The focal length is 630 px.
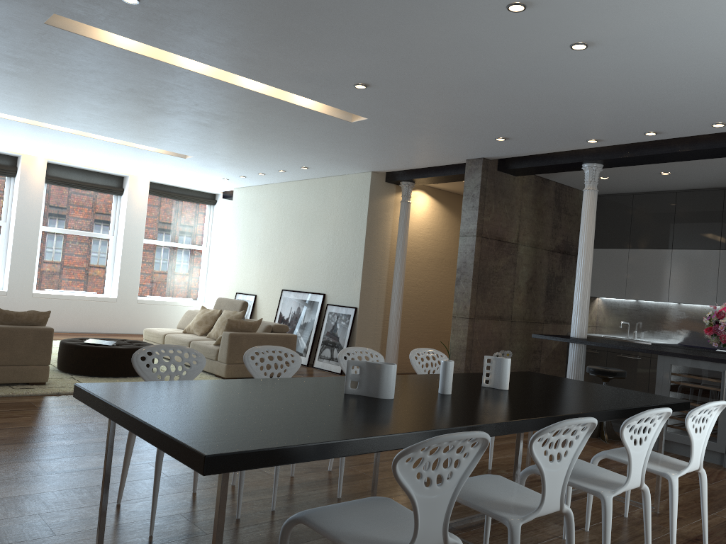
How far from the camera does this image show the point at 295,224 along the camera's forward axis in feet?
34.7

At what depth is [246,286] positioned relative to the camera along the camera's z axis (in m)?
11.6

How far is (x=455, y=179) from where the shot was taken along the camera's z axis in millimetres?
8719

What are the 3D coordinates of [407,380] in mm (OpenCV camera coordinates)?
(265, 647, 3762)

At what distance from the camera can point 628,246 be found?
898cm

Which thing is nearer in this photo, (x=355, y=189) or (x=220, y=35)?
(x=220, y=35)

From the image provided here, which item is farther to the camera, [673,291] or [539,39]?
[673,291]

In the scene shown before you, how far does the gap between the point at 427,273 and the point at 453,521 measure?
268 inches

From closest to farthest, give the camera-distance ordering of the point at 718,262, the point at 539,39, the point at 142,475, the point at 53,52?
the point at 142,475 → the point at 539,39 → the point at 53,52 → the point at 718,262

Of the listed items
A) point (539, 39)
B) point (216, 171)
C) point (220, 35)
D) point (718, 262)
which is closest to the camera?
point (539, 39)

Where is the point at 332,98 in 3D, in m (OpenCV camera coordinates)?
(-0.28, -1.62, 5.86)

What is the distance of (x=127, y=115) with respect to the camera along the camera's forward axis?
7.21 m

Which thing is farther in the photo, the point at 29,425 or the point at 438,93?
the point at 438,93

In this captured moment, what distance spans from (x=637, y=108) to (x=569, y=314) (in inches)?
171

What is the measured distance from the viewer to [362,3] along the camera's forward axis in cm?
387

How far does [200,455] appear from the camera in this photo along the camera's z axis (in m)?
1.81

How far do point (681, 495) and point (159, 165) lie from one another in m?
8.85

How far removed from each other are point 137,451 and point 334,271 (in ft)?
18.4

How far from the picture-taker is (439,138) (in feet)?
22.8

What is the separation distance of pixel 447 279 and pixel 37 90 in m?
6.49

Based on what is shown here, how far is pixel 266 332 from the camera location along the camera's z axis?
8101 millimetres

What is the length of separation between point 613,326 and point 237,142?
6.07m

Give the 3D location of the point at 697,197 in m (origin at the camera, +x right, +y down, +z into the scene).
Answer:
(4.43, -0.98, 8.34)
